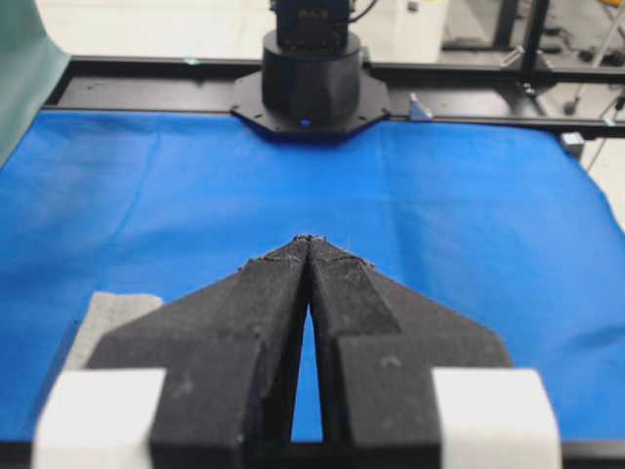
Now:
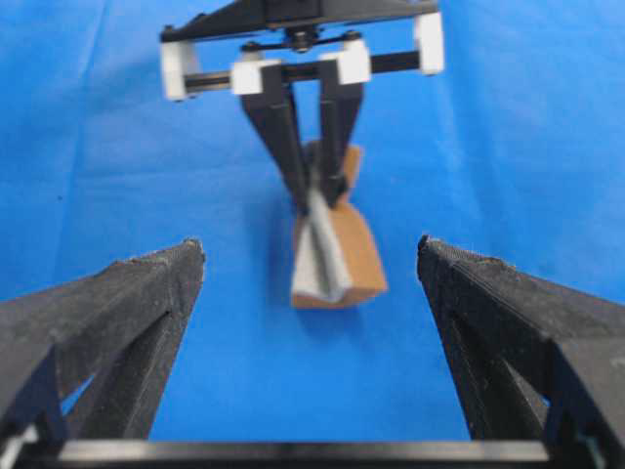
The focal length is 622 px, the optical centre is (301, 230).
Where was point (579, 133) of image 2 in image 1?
[499, 322]
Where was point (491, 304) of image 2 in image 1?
on the gripper
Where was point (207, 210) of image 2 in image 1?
hidden
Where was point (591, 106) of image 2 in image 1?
[509, 305]
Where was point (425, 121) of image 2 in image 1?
hidden
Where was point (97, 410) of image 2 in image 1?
on the gripper
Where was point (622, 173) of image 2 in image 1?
[532, 353]
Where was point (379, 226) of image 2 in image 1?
hidden
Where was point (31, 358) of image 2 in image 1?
on the gripper
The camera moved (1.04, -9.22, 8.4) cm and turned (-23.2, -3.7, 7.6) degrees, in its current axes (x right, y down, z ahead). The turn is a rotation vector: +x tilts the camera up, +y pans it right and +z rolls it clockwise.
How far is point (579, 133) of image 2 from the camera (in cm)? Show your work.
In image 1: (499, 322)
Lens distortion: small
Corrected for the turn = (499, 322) rotated by (23.2, 3.7, -7.6) degrees = (546, 34)
Parallax in y = 34 - 133 = -99 px
Pixels from centre = 34 - 230 = -196 px
Depth = (focal length * move down - pixels from centre * move ahead) / parallax = (622 * (-9.22) - (-196) * 8.4) / (-99) = (-5734.84 - (-1646.4)) / (-99) = -4088.44 / (-99) = 41.3 cm
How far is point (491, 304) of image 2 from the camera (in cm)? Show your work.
In image 1: it moves with the camera, so can't triangulate
Depth by eye: about 11.2 cm
